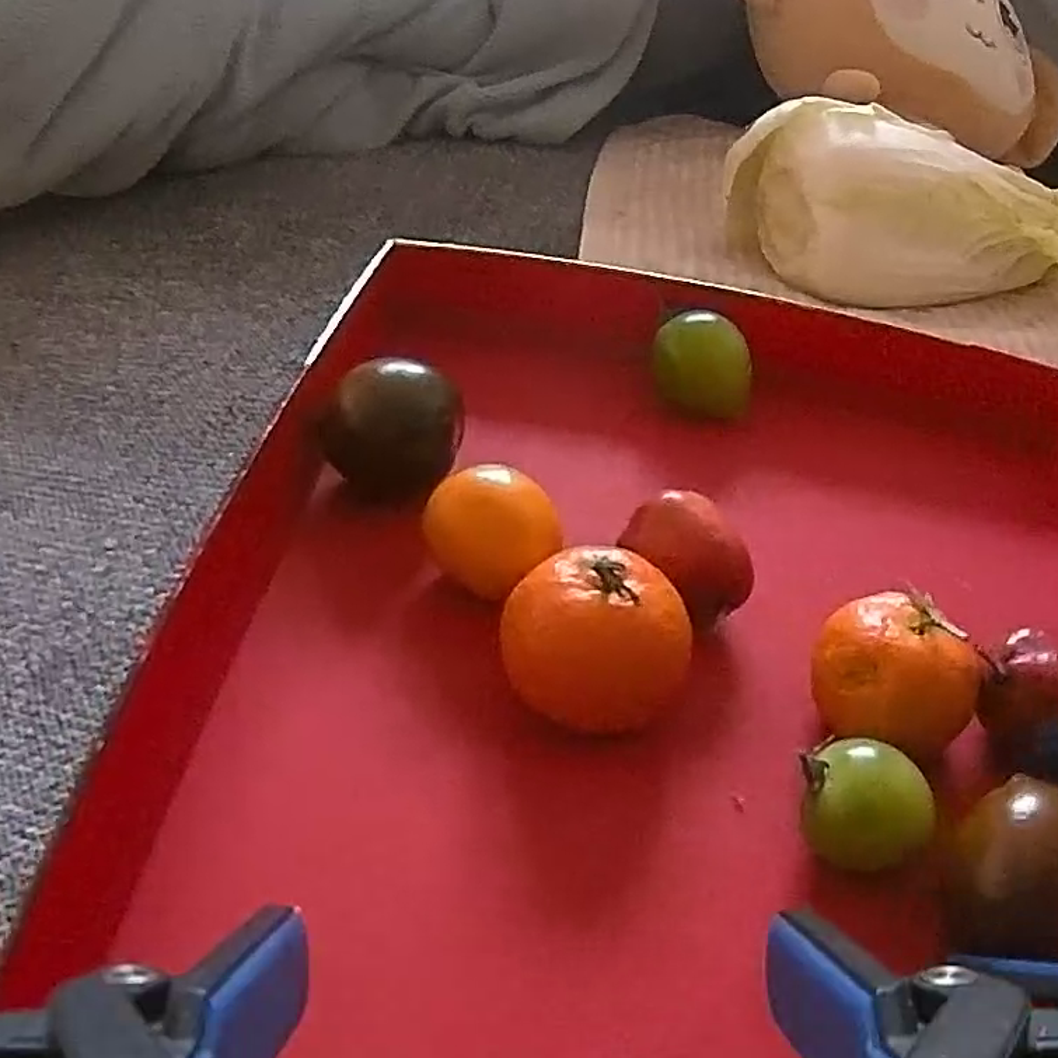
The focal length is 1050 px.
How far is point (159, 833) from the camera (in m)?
0.20
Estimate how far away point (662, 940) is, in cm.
19.4
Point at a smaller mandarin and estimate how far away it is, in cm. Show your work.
Location: (486, 523)
Endpoints: (439, 569), (537, 483)
Apparent size = sqrt((537 - 439)^2 + (569 - 483)^2) = 130 px
Physical size: about 3.1 cm
Distance = focal length * physical size / apparent size = 1050 * 3.1 / 130 = 25.0 cm
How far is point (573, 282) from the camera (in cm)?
31.4
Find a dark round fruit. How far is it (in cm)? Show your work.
Location: (393, 429)
Endpoints: (358, 492), (429, 366)
Apparent size = sqrt((429 - 358)^2 + (492 - 366)^2) = 145 px
Physical size: about 3.7 cm
Distance = focal length * physical size / apparent size = 1050 * 3.7 / 145 = 26.8 cm
